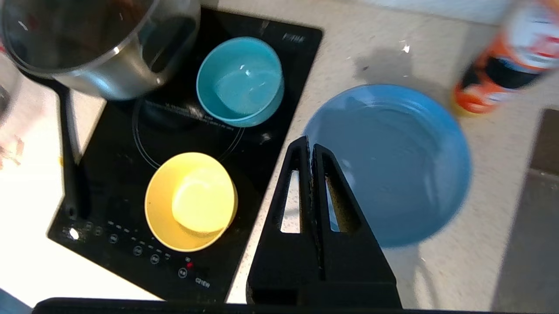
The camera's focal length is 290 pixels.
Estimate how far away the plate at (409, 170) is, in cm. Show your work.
Actual size: about 19.3 cm
Opposite edges: (351, 88), (446, 223)
Size in the image = sqrt((446 - 351)^2 + (223 - 88)^2) = 165 px
Depth = focal length * actual size / size in the image = 290 * 19.3 / 165 = 33.9 cm
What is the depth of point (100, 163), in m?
0.430
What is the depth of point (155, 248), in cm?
39.2
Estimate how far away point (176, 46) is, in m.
0.365
